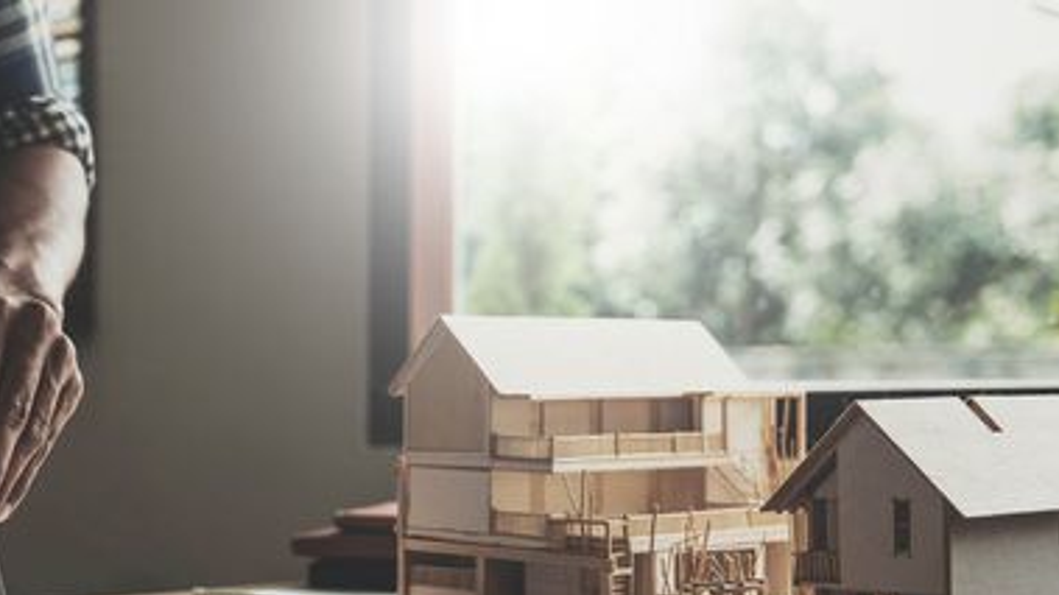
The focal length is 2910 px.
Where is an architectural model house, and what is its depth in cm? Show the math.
Pixel: (599, 484)
Edges: (395, 395), (792, 554)
Size in the image = sqrt((792 - 395)^2 + (554 - 395)^2) = 428 px
Physical size ≈ 28.1 cm
Distance = focal length * physical size / size in the image = 2910 * 28.1 / 428 = 191.1 cm
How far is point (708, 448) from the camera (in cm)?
194.3
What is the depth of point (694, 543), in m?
1.856
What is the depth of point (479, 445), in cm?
191.1
